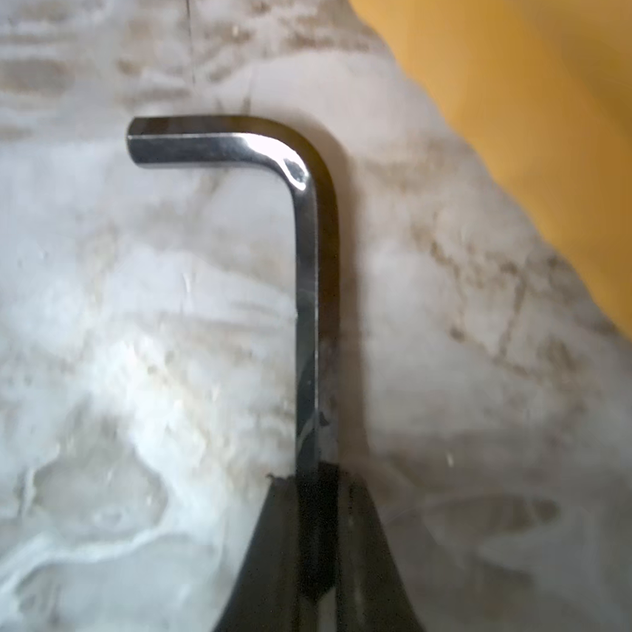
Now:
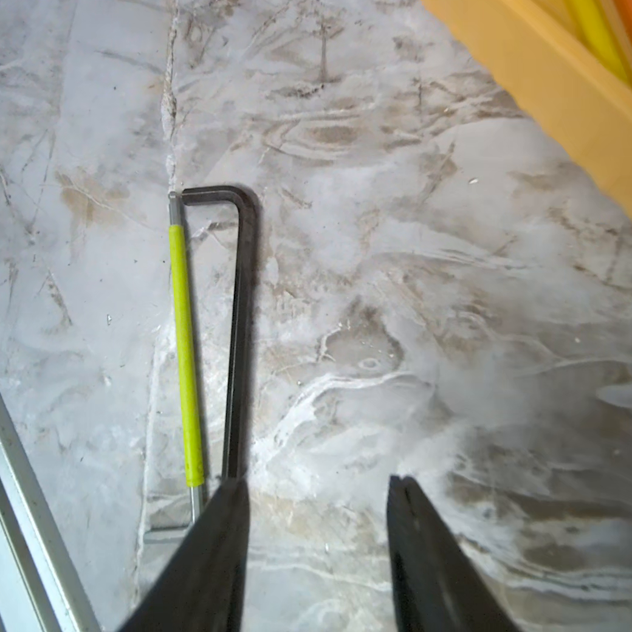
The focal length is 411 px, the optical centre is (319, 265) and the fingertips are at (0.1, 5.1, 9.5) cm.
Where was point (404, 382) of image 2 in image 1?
[171, 546]
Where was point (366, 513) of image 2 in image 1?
out of view
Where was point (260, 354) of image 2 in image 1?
out of view
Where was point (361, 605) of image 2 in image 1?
out of view
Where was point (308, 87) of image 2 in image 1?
out of view
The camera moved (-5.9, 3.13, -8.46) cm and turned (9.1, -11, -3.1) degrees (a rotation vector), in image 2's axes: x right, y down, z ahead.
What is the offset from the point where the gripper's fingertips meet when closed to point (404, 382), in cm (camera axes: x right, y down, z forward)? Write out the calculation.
Same point in image 1: (171, 546)
Lens distortion: small
With the camera's turn undone = (171, 546) rotated by (-9.1, 11, 3.1) degrees = (225, 627)
Parallax in y = 627 - 382 = 245 px
Pixels from centre = 627 - 265 = 362 px
Depth = (focal length * move down - pixels from centre * move ahead) / parallax = (411 * 3.13 - 362 * (-8.46)) / 245 = (1286.43 - (-3062.52)) / 245 = 4348.95 / 245 = 17.8 cm
Right of the camera ≈ 3.7 cm
Down from the camera ≈ 4.7 cm
Offset = (right, down, depth) - fingertips = (3.7, 4.7, 17.8) - (0.1, 5.1, 9.5) = (3.6, -0.4, 8.3) cm
Would closing now pinch that exact spot? no
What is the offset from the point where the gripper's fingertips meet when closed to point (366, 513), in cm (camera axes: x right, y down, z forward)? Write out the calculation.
Same point in image 1: out of view, so can't triangulate
Depth by eye ≈ 17.5 cm
Right of the camera ≈ 2.0 cm
Down from the camera ≈ 9.9 cm
Offset = (right, down, depth) - fingertips = (2.0, 9.9, 17.5) - (0.1, 5.1, 9.5) = (1.9, 4.8, 8.0) cm
Would closing now pinch that exact spot? no
